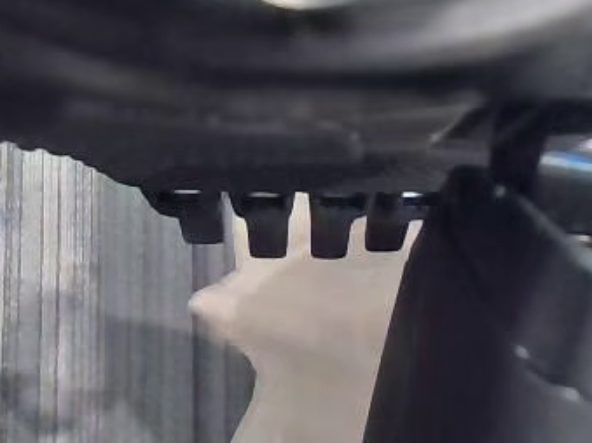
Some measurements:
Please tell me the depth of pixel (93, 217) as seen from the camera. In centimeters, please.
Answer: Somewhere near 59.1 cm.
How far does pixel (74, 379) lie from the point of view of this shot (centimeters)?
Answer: Roughly 56.1 cm from the viewpoint.
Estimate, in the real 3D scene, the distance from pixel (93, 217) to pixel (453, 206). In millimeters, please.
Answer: Roughly 581 mm in a straight line.
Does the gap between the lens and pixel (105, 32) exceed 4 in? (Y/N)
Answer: N
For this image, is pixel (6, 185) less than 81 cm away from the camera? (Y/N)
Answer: Y
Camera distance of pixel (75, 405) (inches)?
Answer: The camera is 22.0 in from pixel (75, 405).
